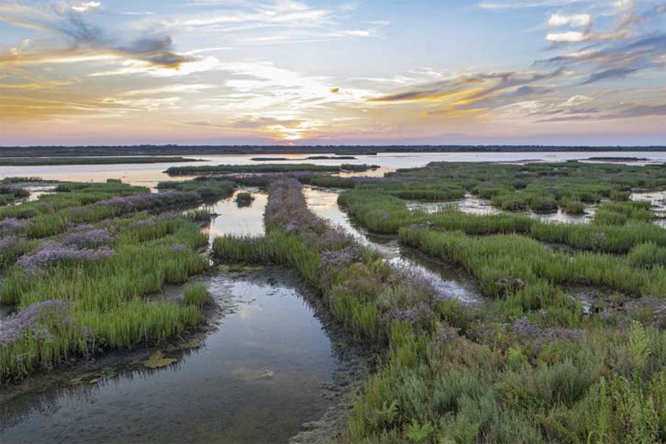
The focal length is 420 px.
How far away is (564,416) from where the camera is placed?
14.3 feet

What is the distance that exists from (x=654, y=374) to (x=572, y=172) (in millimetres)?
55699

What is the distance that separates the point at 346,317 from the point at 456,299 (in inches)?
95.4

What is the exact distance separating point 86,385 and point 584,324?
29.1 ft

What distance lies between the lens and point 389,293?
917cm

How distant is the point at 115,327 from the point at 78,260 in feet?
18.2

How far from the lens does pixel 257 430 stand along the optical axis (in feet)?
19.2

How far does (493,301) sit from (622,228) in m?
9.56

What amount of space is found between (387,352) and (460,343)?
4.33 feet

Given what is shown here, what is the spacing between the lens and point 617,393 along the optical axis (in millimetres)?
4102

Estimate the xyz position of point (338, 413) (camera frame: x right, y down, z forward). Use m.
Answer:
(0.09, 2.83, 6.22)

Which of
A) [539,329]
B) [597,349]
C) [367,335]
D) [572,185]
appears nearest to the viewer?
[597,349]

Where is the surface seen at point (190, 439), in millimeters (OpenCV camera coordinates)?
(-1915, 2930, 5652)

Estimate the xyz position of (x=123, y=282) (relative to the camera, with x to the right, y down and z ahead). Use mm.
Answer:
(-5363, 1541, 10758)

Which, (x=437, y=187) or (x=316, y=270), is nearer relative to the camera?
(x=316, y=270)

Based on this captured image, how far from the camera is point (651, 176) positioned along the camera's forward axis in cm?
4409

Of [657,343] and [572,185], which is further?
[572,185]

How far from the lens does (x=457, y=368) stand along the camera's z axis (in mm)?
5809

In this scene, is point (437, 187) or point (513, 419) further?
point (437, 187)

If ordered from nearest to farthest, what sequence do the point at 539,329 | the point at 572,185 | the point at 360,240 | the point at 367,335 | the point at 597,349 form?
1. the point at 597,349
2. the point at 539,329
3. the point at 367,335
4. the point at 360,240
5. the point at 572,185

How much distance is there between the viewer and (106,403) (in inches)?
258

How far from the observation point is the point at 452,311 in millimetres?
8562

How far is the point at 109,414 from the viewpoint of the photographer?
6250mm
